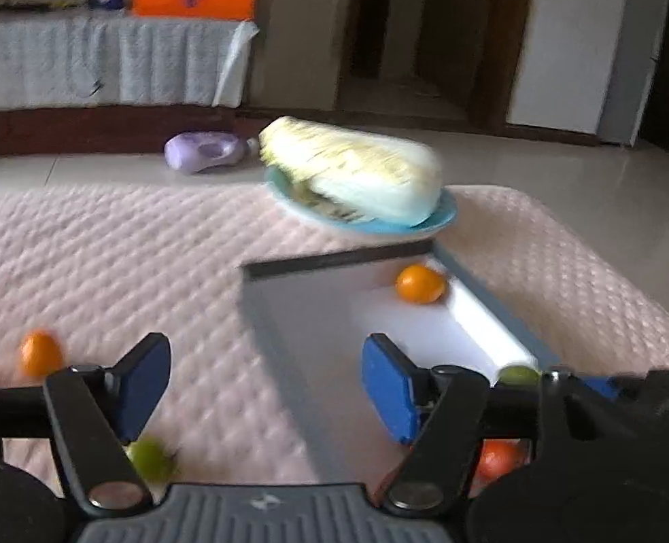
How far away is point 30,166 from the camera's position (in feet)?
4.94

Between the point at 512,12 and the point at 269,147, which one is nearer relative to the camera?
the point at 269,147

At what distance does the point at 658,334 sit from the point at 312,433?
37.4 cm

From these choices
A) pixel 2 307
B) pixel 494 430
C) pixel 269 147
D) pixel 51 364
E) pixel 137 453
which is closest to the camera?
pixel 494 430

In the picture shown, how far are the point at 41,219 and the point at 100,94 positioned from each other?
1.33m

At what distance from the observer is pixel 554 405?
88 millimetres

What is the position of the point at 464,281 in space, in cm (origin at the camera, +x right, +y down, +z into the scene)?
(10.5, 0.9, 40.4)

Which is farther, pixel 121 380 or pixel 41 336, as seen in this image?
pixel 41 336

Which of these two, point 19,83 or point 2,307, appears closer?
point 2,307

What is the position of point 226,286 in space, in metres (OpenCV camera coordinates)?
(-0.087, 0.012, 0.404)

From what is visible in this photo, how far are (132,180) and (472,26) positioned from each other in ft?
7.84

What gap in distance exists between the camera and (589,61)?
8.510 ft

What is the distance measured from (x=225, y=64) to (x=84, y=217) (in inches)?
52.93

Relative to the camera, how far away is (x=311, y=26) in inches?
79.09

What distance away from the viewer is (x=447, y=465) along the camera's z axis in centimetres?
7.1

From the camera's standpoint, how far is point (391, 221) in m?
0.51

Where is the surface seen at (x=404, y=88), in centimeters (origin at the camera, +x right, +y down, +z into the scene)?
(49.5, -121.5, 324.6)

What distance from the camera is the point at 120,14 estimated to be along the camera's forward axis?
4.892 ft

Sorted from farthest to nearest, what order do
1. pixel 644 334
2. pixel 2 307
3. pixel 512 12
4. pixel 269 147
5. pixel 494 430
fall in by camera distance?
1. pixel 512 12
2. pixel 269 147
3. pixel 644 334
4. pixel 2 307
5. pixel 494 430

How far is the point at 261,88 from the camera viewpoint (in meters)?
2.10

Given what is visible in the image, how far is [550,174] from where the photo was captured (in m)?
2.43

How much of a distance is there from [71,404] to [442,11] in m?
3.65

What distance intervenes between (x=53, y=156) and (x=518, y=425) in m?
1.86
